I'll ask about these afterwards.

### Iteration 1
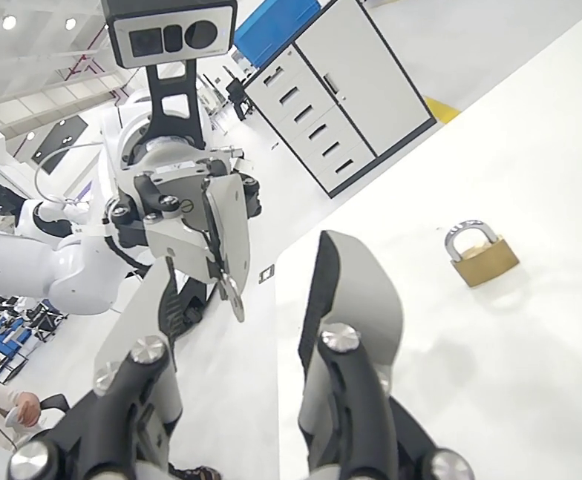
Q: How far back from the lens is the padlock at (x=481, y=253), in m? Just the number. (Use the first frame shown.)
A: 0.32

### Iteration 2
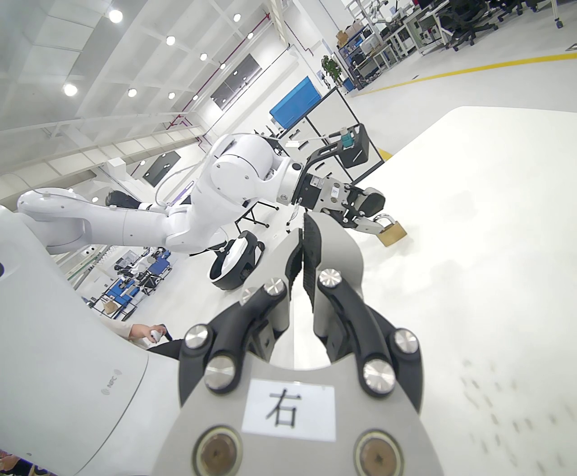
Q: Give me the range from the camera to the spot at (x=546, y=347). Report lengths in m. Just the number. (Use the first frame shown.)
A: 0.26
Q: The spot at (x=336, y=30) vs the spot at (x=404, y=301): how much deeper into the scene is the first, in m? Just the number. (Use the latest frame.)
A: 5.10
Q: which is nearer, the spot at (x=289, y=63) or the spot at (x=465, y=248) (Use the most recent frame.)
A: spot at (x=465, y=248)
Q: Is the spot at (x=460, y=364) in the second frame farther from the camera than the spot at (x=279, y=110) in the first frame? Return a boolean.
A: False
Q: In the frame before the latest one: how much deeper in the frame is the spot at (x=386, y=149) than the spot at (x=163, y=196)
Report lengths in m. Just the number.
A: 2.09
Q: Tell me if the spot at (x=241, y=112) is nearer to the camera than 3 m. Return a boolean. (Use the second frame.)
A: False
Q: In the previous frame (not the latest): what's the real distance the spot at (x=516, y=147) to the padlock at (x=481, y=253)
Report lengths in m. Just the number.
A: 0.18
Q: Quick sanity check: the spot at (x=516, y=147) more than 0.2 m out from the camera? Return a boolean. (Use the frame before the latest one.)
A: True
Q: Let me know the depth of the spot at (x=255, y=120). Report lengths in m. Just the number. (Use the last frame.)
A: 6.39
